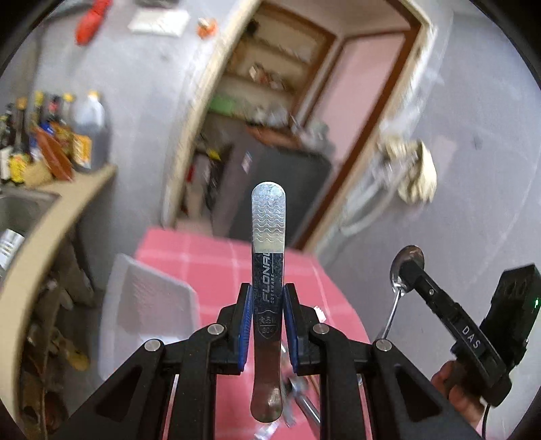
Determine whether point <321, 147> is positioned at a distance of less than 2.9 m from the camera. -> yes
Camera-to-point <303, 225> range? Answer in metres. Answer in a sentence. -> Point <303, 225> sits about 1.47 m away.
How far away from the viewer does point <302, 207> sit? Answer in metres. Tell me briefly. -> About 1.37 m.
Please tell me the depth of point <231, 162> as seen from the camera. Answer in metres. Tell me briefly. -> Looks like 1.39 m.
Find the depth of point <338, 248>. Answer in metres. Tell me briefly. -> About 1.06 m from the camera.
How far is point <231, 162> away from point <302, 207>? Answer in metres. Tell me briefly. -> Approximately 0.59 m.
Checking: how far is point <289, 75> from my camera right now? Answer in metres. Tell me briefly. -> 1.56 m from the camera.
